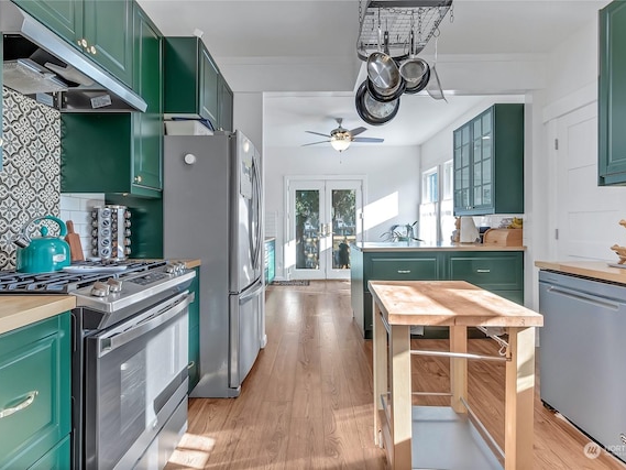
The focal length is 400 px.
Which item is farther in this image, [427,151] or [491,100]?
[427,151]

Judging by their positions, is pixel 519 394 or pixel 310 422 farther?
pixel 310 422

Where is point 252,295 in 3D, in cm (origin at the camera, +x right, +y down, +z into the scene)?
(-43, 44, 284)

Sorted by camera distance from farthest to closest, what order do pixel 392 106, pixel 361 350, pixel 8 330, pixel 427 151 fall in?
1. pixel 427 151
2. pixel 361 350
3. pixel 392 106
4. pixel 8 330

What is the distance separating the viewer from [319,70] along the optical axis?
361cm

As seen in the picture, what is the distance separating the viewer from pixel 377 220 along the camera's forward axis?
7.83 meters

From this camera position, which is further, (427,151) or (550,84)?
(427,151)

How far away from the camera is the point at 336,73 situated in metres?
3.61

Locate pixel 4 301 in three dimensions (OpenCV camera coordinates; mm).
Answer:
(-886, 190, 1140)

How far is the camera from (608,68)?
85.7 inches

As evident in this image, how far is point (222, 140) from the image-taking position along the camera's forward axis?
8.26 ft

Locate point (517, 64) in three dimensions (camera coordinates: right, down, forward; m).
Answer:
(1.84, -1.54, 3.56)

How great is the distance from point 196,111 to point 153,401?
5.76 ft

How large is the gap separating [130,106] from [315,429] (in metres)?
1.96

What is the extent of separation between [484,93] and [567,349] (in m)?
2.48

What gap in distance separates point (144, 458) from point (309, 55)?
10.7 ft

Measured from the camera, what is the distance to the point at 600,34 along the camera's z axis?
7.39 feet

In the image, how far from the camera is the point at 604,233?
283 cm

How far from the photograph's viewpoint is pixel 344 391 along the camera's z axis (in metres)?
2.62

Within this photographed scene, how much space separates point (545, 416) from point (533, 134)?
2467 millimetres

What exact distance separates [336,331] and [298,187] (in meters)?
4.28

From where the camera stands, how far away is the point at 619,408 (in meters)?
1.71

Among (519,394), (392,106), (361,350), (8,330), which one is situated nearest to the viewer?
(8,330)
